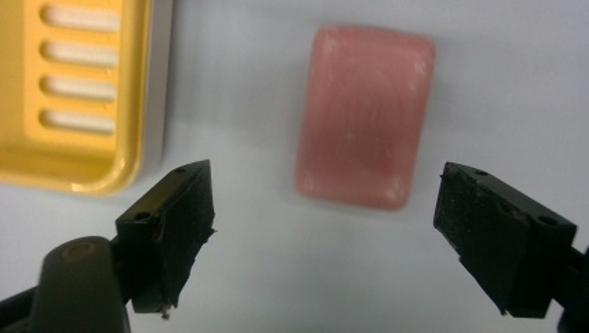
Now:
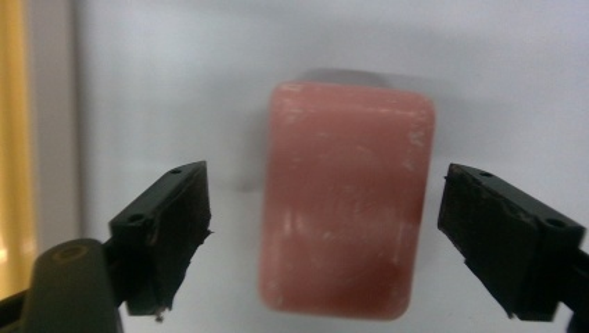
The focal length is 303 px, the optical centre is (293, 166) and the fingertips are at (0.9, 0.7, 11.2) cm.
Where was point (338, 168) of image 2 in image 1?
[361, 85]
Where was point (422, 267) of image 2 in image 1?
[420, 178]
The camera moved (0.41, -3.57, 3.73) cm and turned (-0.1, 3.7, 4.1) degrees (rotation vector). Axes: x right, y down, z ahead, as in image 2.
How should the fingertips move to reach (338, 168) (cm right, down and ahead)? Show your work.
Same point in image 1: (361, 85)
Lens distortion: small
Without the rotation = (361, 85) rotated by (0.1, -3.7, -4.1) degrees = (335, 81)
Disparity in y = 81 − 168 = -87 px
Pixels from centre = 81 − 166 = -85 px
Depth = (focal length × move down − pixels from centre × move ahead) ÷ disparity = (303 × (-3.57) − (-85) × 3.73) ÷ (-87) = (-1081.71 − (-317.05)) ÷ (-87) = -764.66 ÷ (-87) = 8.8 cm
Right of the camera = (x − centre x) × depth ÷ focal length = (338 − 293) × 8.8 ÷ 303 = 1.3 cm
Down from the camera = (y − centre y) × depth ÷ focal length = (168 − 166) × 8.8 ÷ 303 = 0.1 cm
Offset = (right, down, depth) − fingertips = (1.3, 0.1, 8.8) − (0.9, 0.7, 11.2) = (0.4, -0.6, -2.4) cm
Between the fingers? maybe
